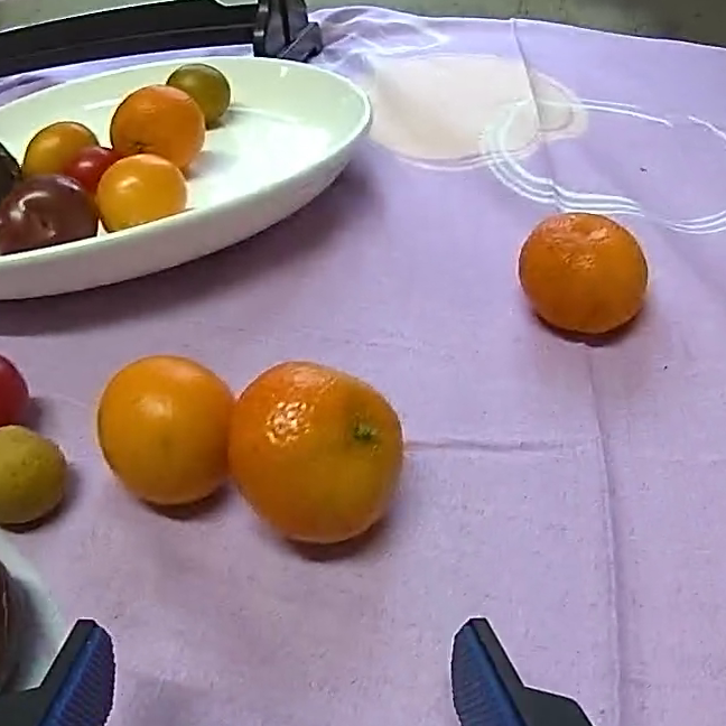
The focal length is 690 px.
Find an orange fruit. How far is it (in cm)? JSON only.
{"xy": [315, 439], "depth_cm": 14.9}
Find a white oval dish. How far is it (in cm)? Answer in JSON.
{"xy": [290, 131], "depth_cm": 33.0}
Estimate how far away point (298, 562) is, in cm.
16.6
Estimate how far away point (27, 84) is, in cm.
48.6
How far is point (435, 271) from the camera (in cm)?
24.4
